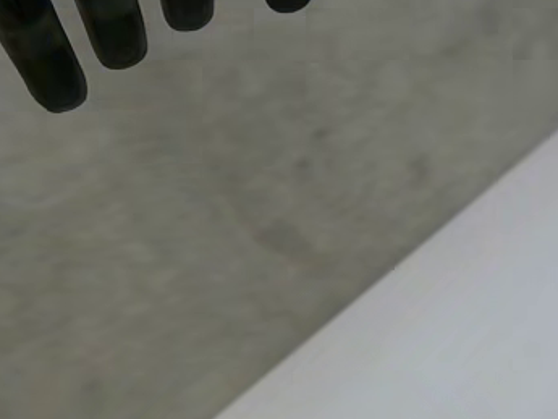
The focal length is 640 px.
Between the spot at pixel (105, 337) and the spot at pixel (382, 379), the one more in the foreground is the spot at pixel (382, 379).
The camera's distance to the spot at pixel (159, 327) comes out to 63.1 cm.
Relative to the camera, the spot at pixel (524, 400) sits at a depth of 32.5 cm.
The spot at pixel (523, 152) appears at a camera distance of 76.0 cm.
